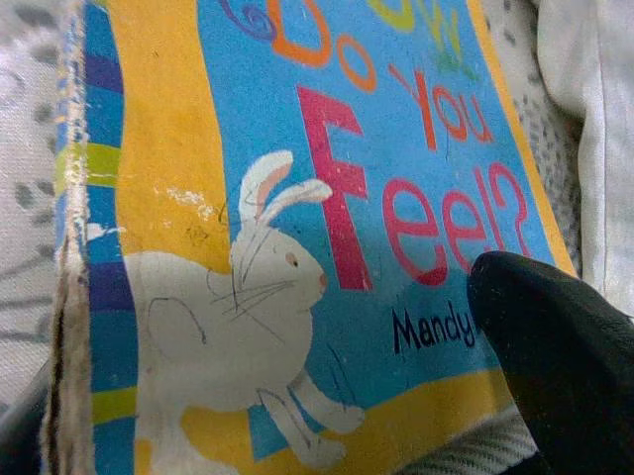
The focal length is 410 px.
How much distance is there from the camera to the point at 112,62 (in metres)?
0.070

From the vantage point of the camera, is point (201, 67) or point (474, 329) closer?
point (201, 67)

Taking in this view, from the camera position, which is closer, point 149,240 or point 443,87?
point 149,240

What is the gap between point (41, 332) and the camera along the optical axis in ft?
0.220

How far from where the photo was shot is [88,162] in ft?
0.210

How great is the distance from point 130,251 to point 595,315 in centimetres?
7.6

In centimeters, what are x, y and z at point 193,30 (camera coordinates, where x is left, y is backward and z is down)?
(2.6, -8.2, -4.2)

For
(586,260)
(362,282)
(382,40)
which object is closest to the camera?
(362,282)

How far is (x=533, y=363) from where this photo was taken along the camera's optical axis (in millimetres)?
76

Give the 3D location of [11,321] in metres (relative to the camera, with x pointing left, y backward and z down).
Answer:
(0.053, -0.068, 0.014)

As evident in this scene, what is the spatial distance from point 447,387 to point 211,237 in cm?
6.5

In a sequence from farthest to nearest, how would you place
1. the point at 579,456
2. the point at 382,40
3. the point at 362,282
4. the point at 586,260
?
the point at 586,260, the point at 382,40, the point at 362,282, the point at 579,456

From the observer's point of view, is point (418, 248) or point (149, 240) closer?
point (149, 240)

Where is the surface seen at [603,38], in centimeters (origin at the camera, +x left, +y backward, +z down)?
(-13.5, -19.2, -9.5)

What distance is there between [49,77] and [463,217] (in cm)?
10.6

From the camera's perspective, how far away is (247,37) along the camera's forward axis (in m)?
0.089

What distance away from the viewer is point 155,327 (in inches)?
2.42

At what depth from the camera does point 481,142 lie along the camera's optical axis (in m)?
0.145

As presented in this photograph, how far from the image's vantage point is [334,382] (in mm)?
77

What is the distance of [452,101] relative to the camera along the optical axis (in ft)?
0.463

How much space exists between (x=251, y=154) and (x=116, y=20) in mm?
34

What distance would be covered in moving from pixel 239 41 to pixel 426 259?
6.7cm
